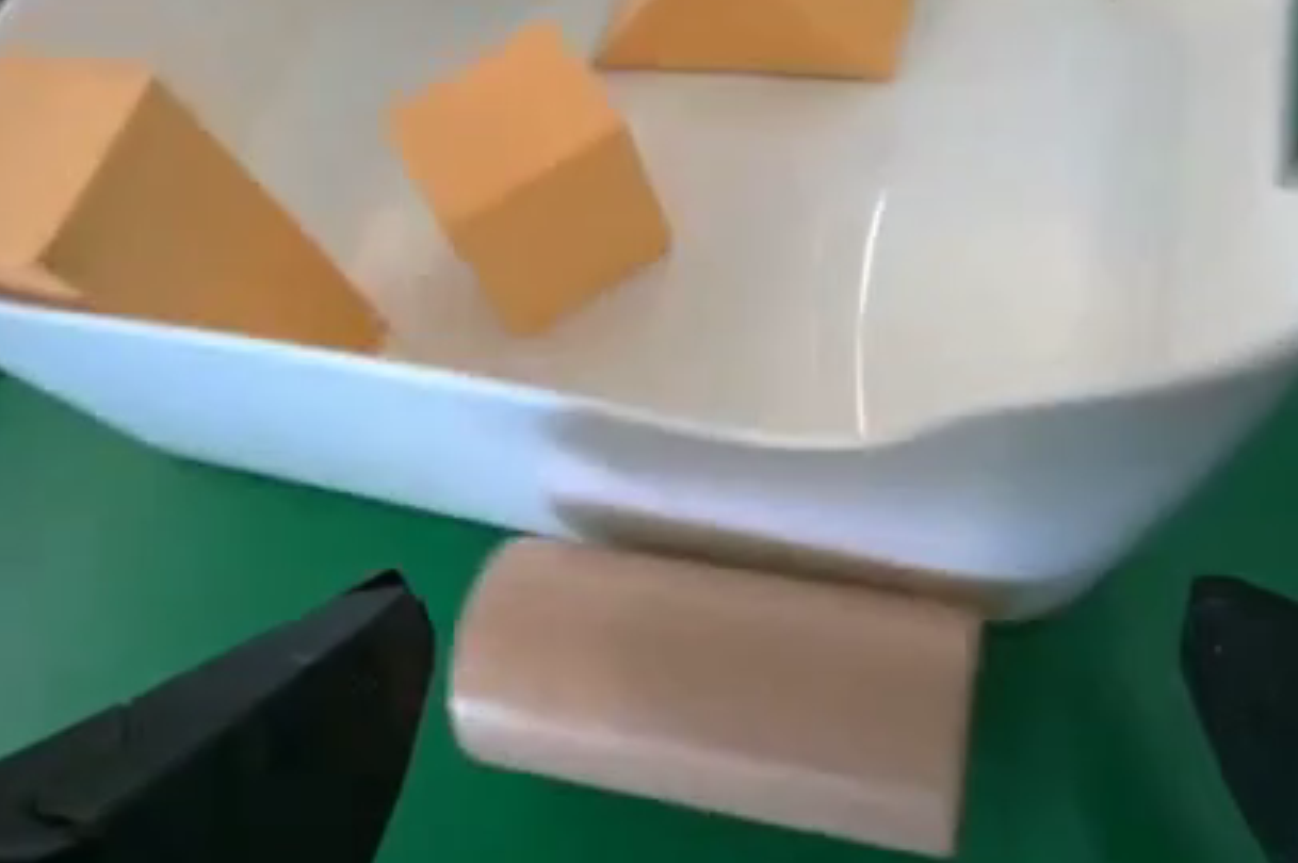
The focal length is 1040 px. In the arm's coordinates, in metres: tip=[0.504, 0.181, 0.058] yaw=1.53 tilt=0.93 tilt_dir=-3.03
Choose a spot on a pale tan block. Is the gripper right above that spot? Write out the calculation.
Pale tan block: at (743, 695)
Where the gripper would land: (816, 625)
Offset right in the picture ≈ -0.009 m
Offset up in the picture ≈ -0.006 m
Picture right, in the arm's axes = (cos(yaw), sin(yaw)) = (cos(1.53), sin(1.53)) = (0.041, 0.999)
Picture up, in the arm's axes = (-sin(yaw), cos(yaw)) = (-0.999, 0.041)
Move = offset right × picture right + offset up × picture up = -0.009 × (0.041, 0.999) + (-0.006) × (-0.999, 0.041) = (0.006, -0.009) m
Target = tip + move = (0.504, 0.181) + (0.006, -0.009) = (0.510, 0.172) m
Length of the move = √(0.006² + (-0.009)²) = 0.011 m
Lined up (within 0.02 m)? 0.011 < 0.02, so yes
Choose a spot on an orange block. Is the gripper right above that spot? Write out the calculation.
Orange block: at (513, 139)
Where the gripper would land: (816, 625)
Offset right in the picture ≈ -0.039 m
Offset up in the picture ≈ 0.072 m
Picture right, in the arm's axes = (cos(yaw), sin(yaw)) = (cos(1.53), sin(1.53)) = (0.041, 0.999)
Picture up, in the arm's axes = (-sin(yaw), cos(yaw)) = (-0.999, 0.041)
Move = offset right × picture right + offset up × picture up = -0.039 × (0.041, 0.999) + 0.072 × (-0.999, 0.041) = (-0.074, -0.036) m
Target = tip + move = (0.504, 0.181) + (-0.074, -0.036) = (0.430, 0.145) m
Length of the move = √((-0.074)² + (-0.036)²) = 0.082 m
Lined up (within 0.02 m)? 0.082 ≥ 0.02, so no
